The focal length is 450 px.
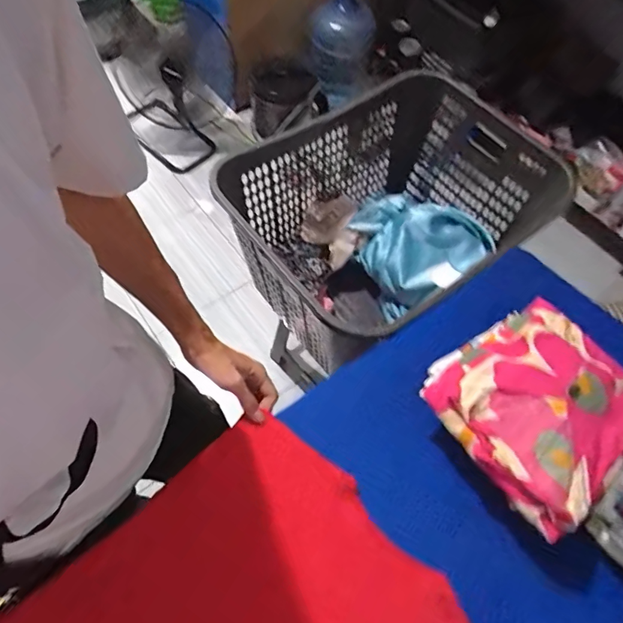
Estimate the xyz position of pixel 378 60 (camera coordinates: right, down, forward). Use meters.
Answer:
(0.293, -1.101, 1.965)

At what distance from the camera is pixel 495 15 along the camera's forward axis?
5.532 feet

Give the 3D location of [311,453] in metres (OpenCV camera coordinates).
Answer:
(0.000, 0.171, 0.539)

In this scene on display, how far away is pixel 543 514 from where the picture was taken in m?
0.465

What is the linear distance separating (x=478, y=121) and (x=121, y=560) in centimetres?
94.4

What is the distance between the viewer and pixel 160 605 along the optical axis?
57.7cm

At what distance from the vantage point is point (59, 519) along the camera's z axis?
402mm

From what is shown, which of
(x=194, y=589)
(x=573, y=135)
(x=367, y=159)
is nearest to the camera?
(x=194, y=589)

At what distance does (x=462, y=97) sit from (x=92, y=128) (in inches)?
30.57

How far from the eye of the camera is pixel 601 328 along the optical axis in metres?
0.687

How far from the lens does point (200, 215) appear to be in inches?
67.63

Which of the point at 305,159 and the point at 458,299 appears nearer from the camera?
the point at 458,299

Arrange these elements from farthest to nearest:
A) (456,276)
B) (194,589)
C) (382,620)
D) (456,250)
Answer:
1. (456,250)
2. (456,276)
3. (194,589)
4. (382,620)

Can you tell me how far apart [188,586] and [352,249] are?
0.702 metres

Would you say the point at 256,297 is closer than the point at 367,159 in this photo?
No

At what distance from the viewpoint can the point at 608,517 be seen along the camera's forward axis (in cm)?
48.1

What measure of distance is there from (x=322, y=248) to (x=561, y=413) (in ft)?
2.023

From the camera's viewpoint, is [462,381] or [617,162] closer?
[462,381]

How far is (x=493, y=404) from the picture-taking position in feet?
1.687

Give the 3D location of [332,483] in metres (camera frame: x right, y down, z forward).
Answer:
(0.024, 0.203, 0.527)

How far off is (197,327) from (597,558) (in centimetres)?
53.5

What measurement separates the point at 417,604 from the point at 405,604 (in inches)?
0.49

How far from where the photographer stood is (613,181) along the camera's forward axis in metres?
2.000
